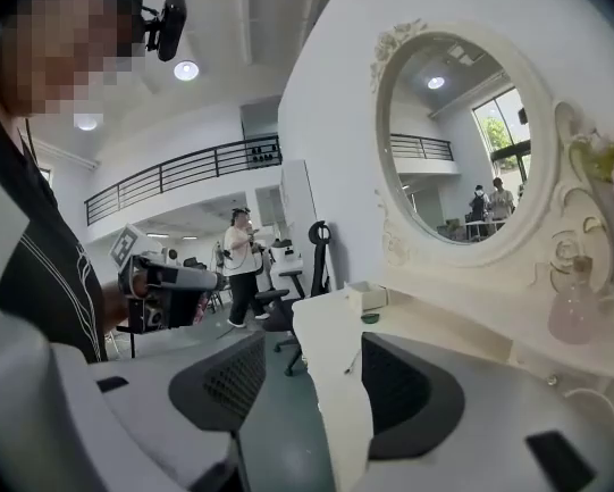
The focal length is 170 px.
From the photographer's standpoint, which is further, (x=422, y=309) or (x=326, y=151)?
(x=326, y=151)

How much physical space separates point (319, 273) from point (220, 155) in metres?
4.094

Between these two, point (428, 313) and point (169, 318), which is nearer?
point (169, 318)

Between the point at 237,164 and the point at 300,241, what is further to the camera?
the point at 237,164

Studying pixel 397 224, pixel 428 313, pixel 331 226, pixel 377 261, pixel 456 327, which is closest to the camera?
pixel 456 327

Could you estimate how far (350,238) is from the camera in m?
1.103

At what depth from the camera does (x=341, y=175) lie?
1027 millimetres

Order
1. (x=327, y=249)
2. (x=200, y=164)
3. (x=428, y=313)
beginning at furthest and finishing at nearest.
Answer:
(x=200, y=164) > (x=327, y=249) > (x=428, y=313)

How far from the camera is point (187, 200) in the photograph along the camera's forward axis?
3.645 meters

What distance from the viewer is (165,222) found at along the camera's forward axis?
13.303 ft

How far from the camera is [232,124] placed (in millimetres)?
3689

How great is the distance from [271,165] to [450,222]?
13.307 feet

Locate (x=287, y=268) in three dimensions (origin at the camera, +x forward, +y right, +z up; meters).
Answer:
(1.851, -0.212, -0.248)

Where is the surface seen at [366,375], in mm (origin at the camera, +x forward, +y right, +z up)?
(80, 33, -74)

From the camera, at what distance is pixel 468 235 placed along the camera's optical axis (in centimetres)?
32.9

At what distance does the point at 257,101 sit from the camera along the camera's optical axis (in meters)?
3.718

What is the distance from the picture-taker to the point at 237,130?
12.235ft

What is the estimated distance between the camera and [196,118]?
3.500 meters

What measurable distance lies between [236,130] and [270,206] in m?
2.173

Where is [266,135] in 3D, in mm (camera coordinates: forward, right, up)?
(3918, -1048, 2804)

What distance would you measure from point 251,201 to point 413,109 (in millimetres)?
3798

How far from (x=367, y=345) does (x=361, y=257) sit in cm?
95.3

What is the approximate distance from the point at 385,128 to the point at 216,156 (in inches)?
172.74
